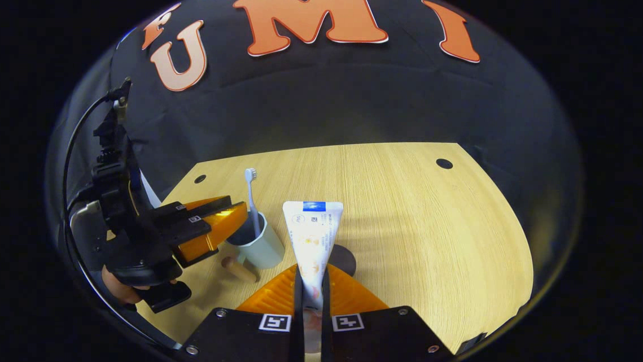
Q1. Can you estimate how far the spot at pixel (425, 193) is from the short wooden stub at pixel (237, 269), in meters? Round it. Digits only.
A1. 0.41

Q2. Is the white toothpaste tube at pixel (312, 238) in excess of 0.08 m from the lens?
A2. yes

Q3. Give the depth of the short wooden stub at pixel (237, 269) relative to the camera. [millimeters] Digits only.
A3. 203

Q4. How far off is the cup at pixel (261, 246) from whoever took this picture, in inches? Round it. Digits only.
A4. 9

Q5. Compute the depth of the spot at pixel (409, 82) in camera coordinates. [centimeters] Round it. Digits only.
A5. 38

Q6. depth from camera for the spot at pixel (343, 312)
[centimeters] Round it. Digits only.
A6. 7

